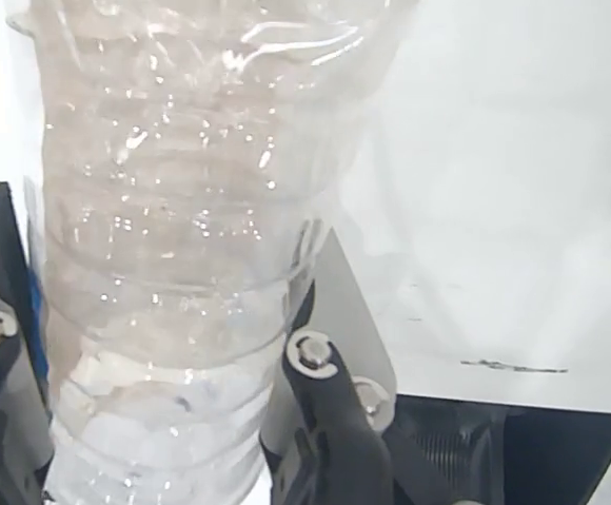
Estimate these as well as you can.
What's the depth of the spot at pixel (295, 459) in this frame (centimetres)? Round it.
Roughly 9 cm.
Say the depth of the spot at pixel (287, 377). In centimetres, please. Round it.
Somewhere near 9 cm.
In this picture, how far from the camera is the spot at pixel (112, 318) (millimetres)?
88 mm.
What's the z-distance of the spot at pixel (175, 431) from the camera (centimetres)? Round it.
That's 10 cm.
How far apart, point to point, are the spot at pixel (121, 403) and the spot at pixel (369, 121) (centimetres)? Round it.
roughly 9 cm
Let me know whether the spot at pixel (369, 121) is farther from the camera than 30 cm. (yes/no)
No
